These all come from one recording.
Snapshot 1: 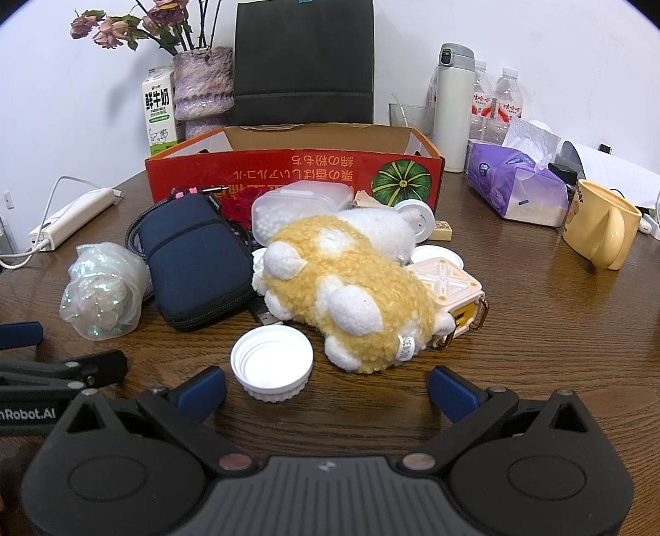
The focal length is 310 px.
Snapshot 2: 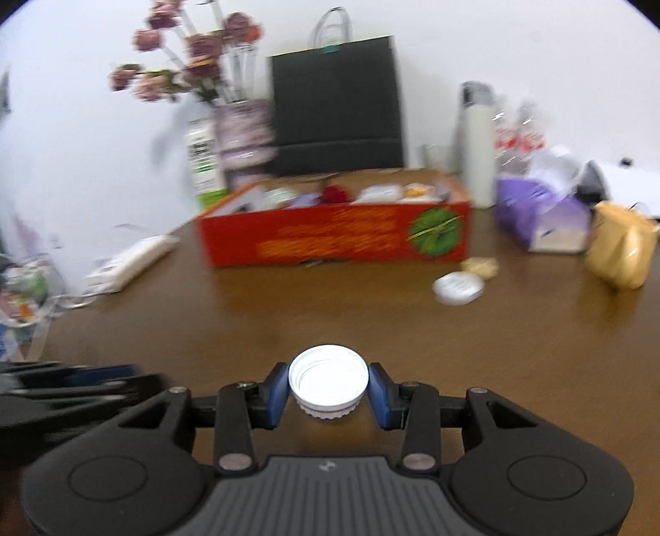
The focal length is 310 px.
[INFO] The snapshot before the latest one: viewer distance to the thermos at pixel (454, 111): 18 inches
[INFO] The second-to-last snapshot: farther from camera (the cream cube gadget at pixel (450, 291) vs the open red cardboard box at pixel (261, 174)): the open red cardboard box
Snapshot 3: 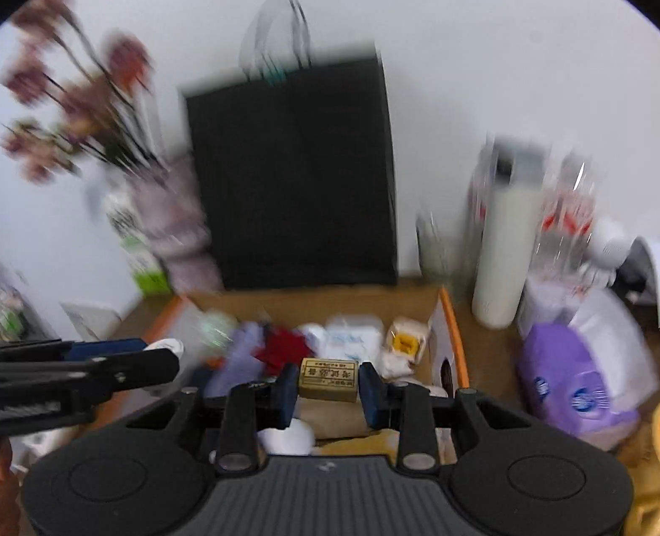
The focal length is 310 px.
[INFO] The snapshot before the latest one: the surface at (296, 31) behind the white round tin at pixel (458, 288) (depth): 11 inches
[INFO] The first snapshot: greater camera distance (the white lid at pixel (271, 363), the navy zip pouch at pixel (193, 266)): the navy zip pouch
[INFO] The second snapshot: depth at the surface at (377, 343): 9 inches
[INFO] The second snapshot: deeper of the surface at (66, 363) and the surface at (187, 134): the surface at (187, 134)
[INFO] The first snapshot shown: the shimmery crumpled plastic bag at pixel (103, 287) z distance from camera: 6 inches
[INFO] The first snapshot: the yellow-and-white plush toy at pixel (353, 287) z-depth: 6 inches
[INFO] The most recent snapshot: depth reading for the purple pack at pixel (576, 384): 8 inches
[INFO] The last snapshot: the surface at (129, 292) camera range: 29 inches
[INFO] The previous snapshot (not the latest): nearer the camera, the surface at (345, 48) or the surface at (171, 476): the surface at (171, 476)
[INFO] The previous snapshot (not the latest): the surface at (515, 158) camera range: 21 inches
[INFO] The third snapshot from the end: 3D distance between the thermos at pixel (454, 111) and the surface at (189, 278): 19 inches
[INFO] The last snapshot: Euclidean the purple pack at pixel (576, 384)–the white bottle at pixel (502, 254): 7 inches
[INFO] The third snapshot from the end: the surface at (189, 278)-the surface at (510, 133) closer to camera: the surface at (189, 278)
